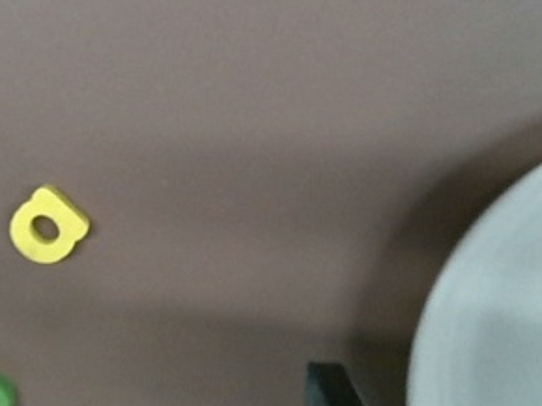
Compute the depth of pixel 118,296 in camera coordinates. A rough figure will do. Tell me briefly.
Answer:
Roughly 0.28m from the viewpoint.
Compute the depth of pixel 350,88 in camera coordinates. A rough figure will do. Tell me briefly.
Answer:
Roughly 0.27m from the viewpoint.
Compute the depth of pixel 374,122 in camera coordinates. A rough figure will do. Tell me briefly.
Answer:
Roughly 0.27m from the viewpoint.
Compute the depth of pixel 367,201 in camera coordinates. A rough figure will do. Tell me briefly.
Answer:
Roughly 0.28m from the viewpoint.
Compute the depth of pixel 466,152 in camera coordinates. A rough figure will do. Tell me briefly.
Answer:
Roughly 0.27m from the viewpoint.
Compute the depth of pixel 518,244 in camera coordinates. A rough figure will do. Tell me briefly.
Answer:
Roughly 0.28m from the viewpoint.
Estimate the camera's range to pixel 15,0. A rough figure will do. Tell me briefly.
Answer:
It's about 0.25m away.
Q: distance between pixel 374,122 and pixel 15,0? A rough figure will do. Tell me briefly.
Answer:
roughly 0.14m
